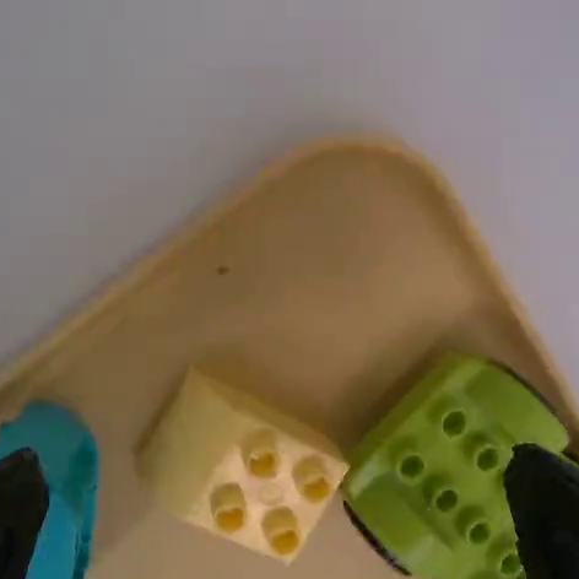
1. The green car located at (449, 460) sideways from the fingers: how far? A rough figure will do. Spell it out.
Five centimetres to the right
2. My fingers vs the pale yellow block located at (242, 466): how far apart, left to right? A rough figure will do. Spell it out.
One centimetre to the left
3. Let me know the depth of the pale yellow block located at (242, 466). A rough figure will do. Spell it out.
Twelve centimetres
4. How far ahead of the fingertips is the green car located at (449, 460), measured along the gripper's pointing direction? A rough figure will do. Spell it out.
Three centimetres
